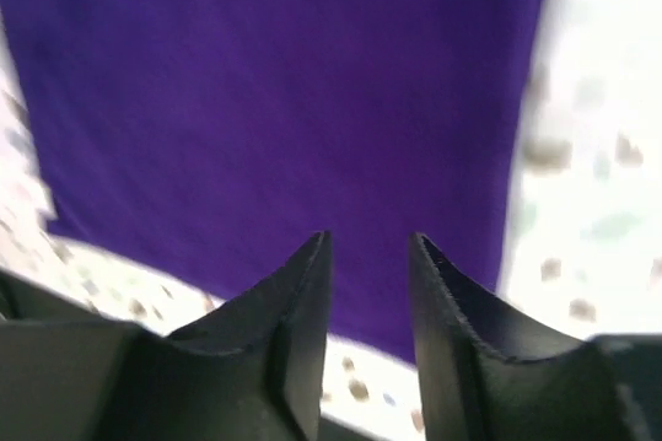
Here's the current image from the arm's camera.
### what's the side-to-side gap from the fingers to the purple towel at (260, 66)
Left 4.9 cm

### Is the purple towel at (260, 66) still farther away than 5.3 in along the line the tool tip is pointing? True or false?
False

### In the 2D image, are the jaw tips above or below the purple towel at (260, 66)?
Below

